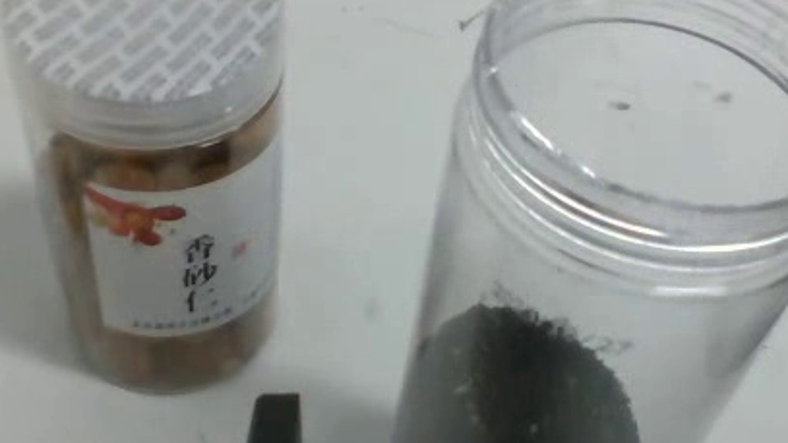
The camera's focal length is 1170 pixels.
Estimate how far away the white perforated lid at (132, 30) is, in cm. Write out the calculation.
True size ≈ 6.1 cm
Edges: (2, 30), (281, 30)
Size in pixels = 281 − 2 = 279 px
Depth = focal length × true size ÷ size in pixels = 1170 × 6.1 ÷ 279 = 25.6 cm
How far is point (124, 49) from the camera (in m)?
0.259
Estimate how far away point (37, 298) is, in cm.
35.8
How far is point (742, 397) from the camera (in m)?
0.356
